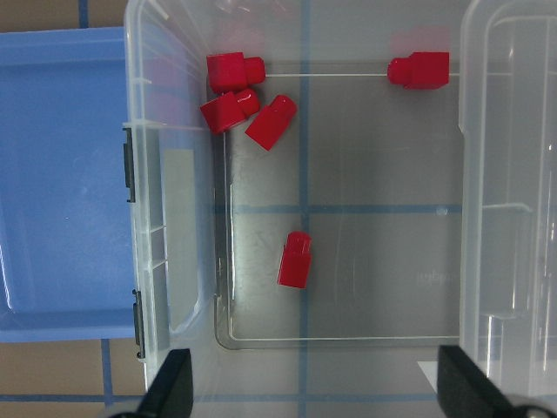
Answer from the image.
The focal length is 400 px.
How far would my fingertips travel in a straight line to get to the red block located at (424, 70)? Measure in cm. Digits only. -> 34.6
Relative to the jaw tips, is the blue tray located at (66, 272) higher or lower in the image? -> higher
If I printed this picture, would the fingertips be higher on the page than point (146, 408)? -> yes
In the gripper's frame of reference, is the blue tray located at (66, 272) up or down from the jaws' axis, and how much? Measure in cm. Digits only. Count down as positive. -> 4.9
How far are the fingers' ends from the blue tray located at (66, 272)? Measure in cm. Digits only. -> 40.5
